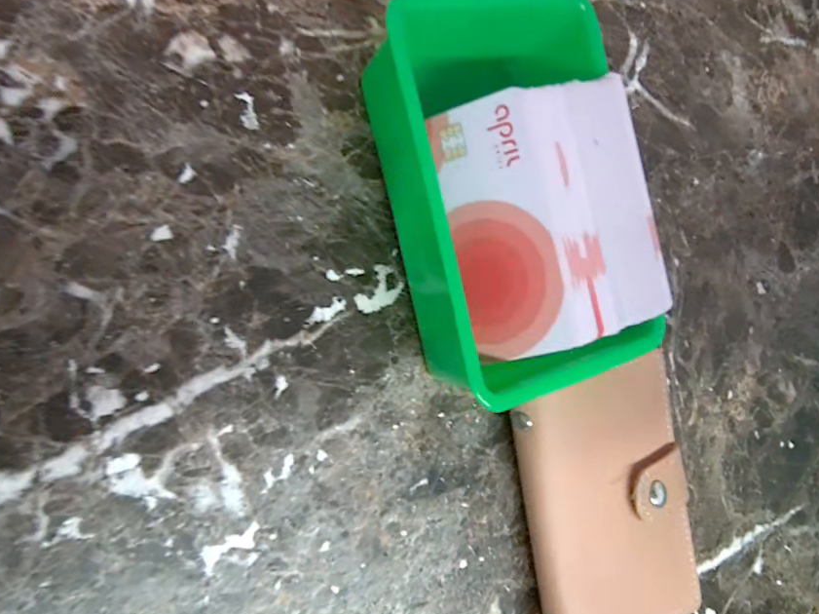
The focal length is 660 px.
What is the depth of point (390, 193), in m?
0.241
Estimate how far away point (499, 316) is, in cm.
22.7
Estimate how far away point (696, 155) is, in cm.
33.5
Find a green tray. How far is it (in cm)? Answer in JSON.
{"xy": [468, 42], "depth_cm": 24.3}
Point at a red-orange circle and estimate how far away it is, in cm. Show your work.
Location: (507, 270)
Endpoints: (494, 201), (527, 349)
Apparent size = √((527 - 494)² + (349 - 201)²) = 152 px
True size ≈ 4.9 cm
Depth = focal length · true size / apparent size = 660 · 4.9 / 152 = 21.3 cm
